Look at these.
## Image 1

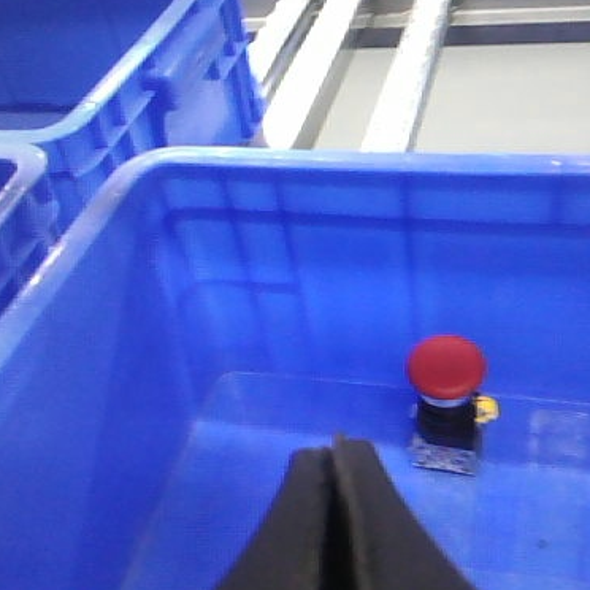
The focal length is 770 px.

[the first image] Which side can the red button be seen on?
Right.

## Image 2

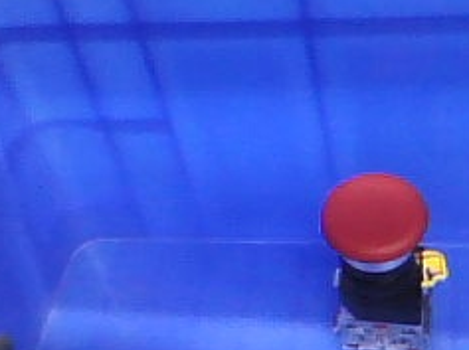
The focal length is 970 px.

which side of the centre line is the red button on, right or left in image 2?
Right.

